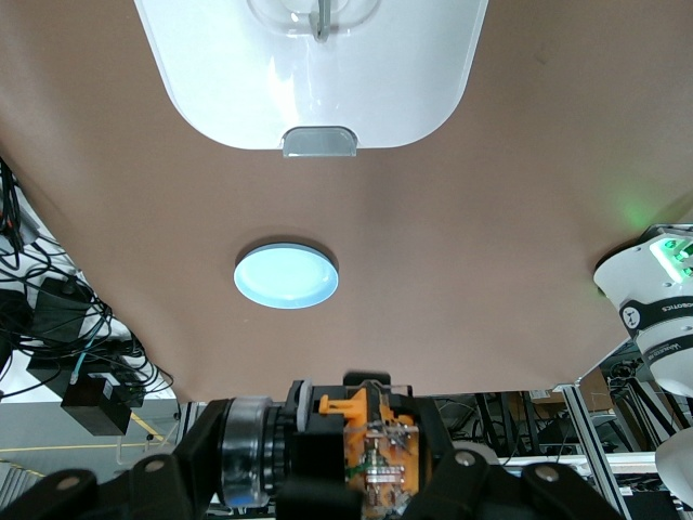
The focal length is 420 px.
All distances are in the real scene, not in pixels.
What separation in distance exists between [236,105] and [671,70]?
51.1cm

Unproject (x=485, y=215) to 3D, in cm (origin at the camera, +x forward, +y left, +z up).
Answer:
(67.2, -22.0, 7.5)

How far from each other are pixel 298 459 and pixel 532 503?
0.216ft

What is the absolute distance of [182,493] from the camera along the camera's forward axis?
0.313 feet

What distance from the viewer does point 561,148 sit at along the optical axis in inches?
22.67

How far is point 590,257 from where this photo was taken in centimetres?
77.9

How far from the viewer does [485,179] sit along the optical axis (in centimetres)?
61.3

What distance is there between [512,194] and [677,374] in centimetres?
36.2

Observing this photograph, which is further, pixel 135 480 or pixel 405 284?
pixel 405 284

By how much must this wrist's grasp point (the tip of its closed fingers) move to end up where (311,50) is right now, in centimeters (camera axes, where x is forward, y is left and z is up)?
(13.8, 1.6, 21.3)

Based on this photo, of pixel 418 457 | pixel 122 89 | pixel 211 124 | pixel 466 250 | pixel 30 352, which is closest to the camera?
pixel 418 457

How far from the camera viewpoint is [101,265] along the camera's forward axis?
2.376 feet

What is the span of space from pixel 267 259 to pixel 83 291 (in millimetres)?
375

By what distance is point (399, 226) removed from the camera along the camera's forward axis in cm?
68.5

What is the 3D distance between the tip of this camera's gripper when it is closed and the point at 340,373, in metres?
1.000

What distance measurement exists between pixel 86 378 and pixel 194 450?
3.505 ft

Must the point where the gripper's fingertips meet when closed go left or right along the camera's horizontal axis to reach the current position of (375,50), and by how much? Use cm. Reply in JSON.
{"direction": "right", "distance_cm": 3.0}

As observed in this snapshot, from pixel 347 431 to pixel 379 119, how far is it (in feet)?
0.913

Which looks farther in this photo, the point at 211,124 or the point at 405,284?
the point at 405,284

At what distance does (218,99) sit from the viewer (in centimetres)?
32.8

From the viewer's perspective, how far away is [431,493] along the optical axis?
0.093 metres

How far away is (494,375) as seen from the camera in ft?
3.959

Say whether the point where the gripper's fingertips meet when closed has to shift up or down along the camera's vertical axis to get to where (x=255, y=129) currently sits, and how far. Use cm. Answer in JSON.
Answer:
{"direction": "up", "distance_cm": 17.0}

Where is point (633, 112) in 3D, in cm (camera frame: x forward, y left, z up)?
(53.5, -36.8, 19.3)

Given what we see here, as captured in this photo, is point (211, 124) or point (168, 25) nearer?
point (168, 25)

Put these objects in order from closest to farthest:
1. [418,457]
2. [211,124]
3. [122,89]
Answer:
1. [418,457]
2. [211,124]
3. [122,89]

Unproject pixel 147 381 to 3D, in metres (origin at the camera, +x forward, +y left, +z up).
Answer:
(1.078, 0.521, -0.311)
